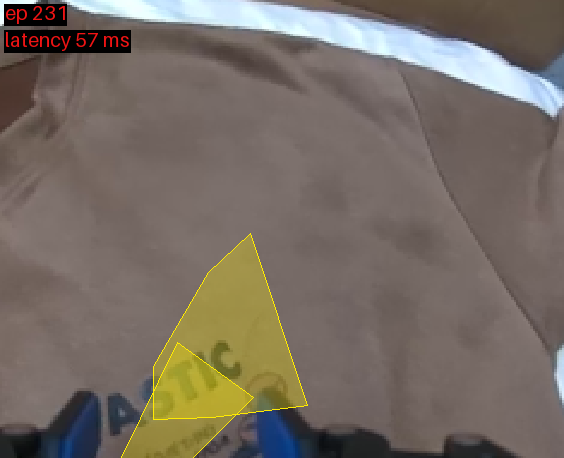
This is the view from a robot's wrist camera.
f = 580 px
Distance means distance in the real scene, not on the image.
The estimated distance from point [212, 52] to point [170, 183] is 88 mm.
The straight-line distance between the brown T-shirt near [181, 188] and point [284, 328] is 73 mm.
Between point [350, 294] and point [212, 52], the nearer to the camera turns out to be point [350, 294].
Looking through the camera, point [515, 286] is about 313 mm away.
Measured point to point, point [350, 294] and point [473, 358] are 72 mm apart.
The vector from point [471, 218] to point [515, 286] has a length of 45 mm.
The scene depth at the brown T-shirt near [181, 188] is 246 mm.
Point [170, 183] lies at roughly 245 mm from the camera.
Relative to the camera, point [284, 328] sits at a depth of 231 mm.
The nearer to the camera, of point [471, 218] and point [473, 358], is point [473, 358].
